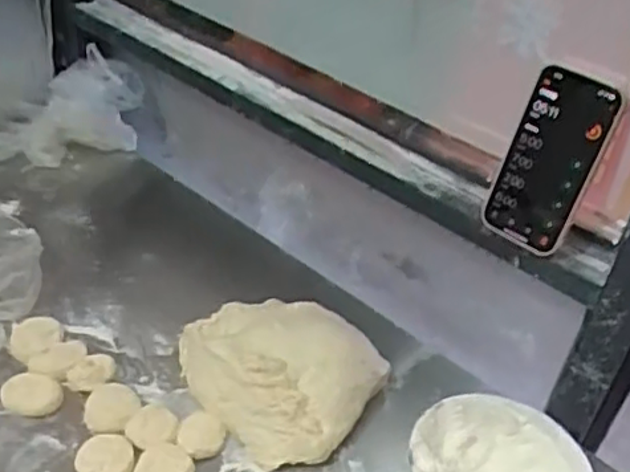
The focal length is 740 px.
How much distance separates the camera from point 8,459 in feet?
2.034

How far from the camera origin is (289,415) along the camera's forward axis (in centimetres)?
64.0

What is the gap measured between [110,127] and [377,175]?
1.466 ft

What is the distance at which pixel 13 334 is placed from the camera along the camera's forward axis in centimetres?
71.4

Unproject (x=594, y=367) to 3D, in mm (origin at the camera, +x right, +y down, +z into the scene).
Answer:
(241, 114, 648)

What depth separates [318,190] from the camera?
2.757 feet

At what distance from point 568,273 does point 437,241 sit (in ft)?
0.446

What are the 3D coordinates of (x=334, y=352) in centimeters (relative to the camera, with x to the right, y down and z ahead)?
(1.8, 10.4, 66.4)

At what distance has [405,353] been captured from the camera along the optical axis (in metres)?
0.754

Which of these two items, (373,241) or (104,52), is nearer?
(373,241)

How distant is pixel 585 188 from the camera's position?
0.615 m

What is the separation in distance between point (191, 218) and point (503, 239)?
0.437 meters

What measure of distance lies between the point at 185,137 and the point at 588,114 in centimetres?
55.4

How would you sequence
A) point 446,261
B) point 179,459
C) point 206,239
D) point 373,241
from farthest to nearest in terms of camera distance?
point 206,239, point 373,241, point 446,261, point 179,459

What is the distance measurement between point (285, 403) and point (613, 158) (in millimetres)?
338

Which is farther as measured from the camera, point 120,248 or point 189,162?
point 189,162

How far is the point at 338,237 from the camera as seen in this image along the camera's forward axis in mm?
861

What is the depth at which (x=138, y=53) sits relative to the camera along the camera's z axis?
99.4 cm

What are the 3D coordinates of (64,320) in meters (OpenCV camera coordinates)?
(-0.261, 0.088, 0.763)

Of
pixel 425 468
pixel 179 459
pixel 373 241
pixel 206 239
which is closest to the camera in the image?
pixel 425 468

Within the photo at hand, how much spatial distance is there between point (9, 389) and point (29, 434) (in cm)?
5.2

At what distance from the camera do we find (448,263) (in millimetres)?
738
